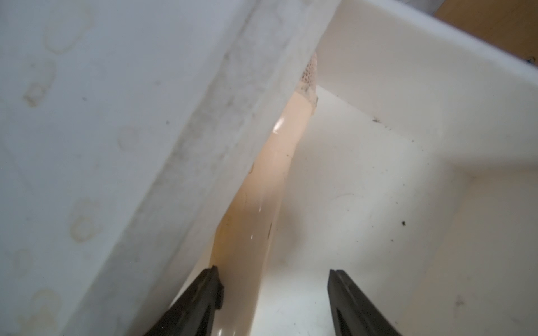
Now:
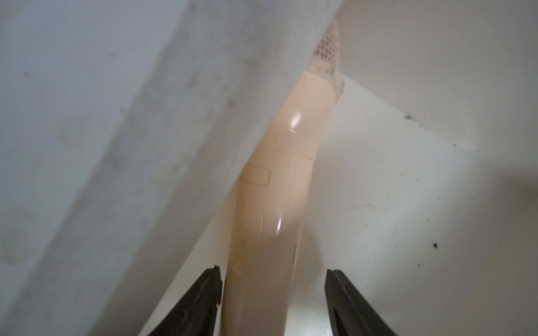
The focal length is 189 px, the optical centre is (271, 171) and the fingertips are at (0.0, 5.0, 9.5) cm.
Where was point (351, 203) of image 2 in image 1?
[334, 193]
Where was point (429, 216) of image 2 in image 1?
[397, 199]
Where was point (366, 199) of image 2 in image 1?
[346, 189]
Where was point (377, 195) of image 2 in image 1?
[354, 185]
